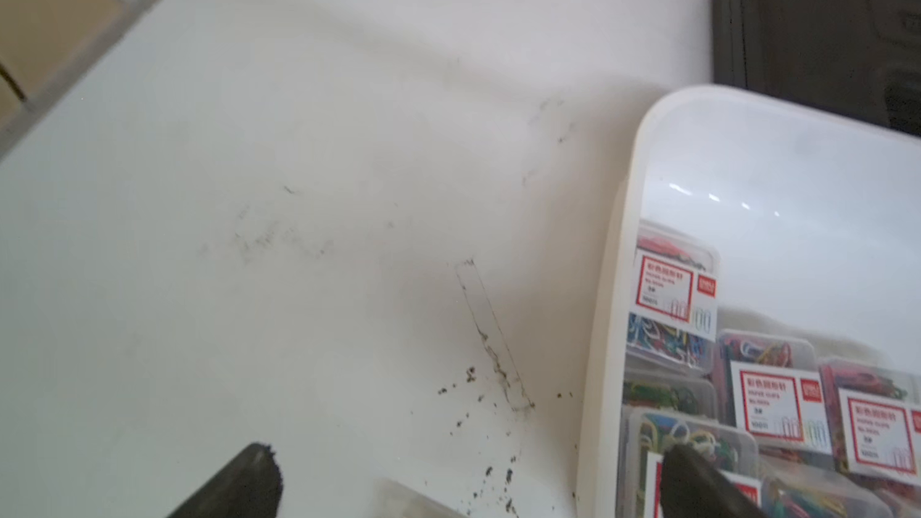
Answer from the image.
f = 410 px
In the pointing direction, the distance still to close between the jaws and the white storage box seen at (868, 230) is 6.7 in.
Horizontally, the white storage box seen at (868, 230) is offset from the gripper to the right.
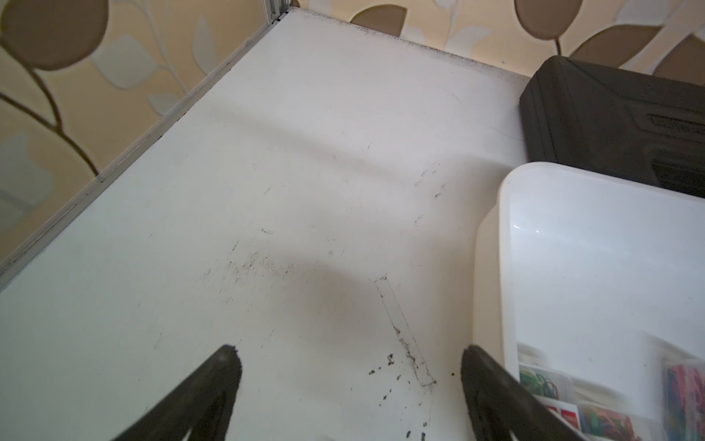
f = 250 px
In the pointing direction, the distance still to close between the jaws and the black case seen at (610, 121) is 7.9 in.
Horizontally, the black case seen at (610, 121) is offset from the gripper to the right.
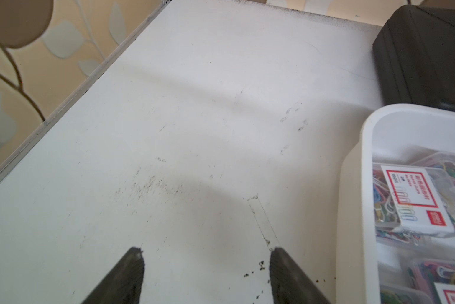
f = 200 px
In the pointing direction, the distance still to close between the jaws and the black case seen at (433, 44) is 7.8 in.
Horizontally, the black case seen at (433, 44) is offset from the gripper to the right.
